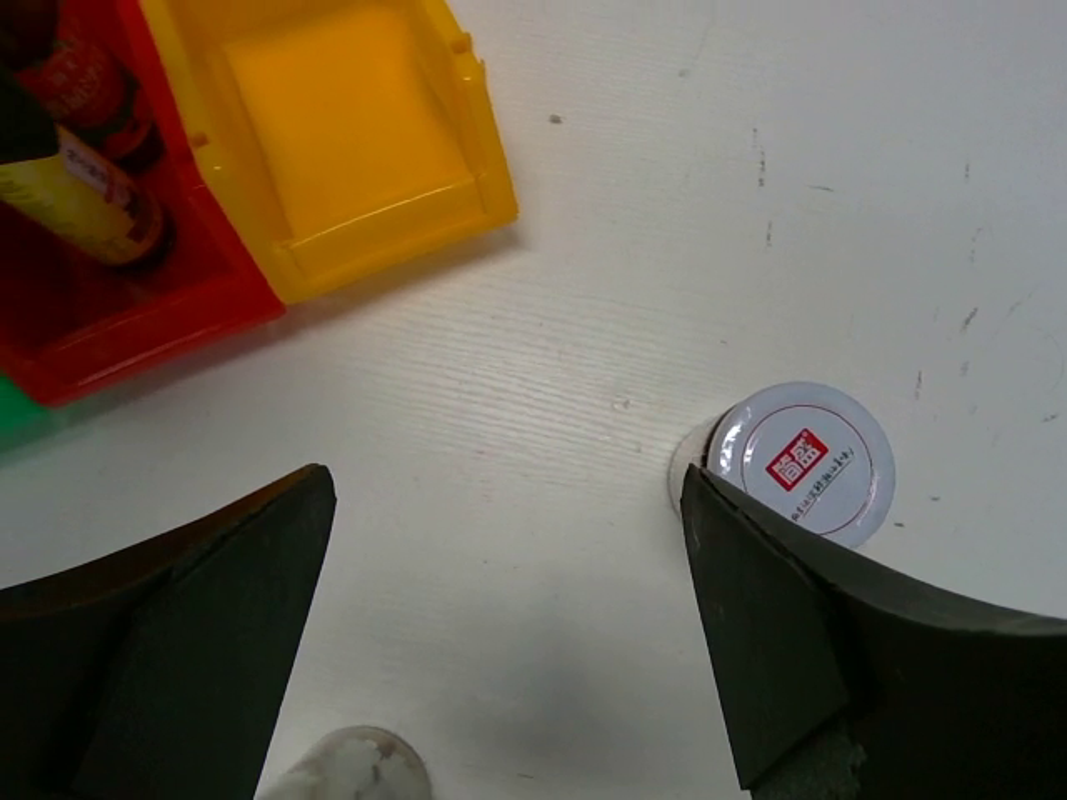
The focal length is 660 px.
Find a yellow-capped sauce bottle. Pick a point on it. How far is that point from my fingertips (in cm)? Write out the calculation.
Where the fingertips would meet: at (506, 483), depth ≈ 14.9 cm
Yellow-capped sauce bottle: at (57, 179), depth ≈ 26.1 cm
Ahead = object depth − fingertip depth = 26.1 − 14.9 = 11.2 cm
Right of the fingertips ≈ -18.6 cm
Down from the fingertips ≈ -11.0 cm
Distance = √(ahead² + right² + down²) = √(11.2² + (-18.6)² + (-11.0)²) = 24.3 cm
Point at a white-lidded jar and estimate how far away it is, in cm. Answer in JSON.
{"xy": [797, 445], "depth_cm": 22.0}
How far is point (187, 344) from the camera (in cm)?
30.2
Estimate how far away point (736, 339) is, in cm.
32.4
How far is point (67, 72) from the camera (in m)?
0.280
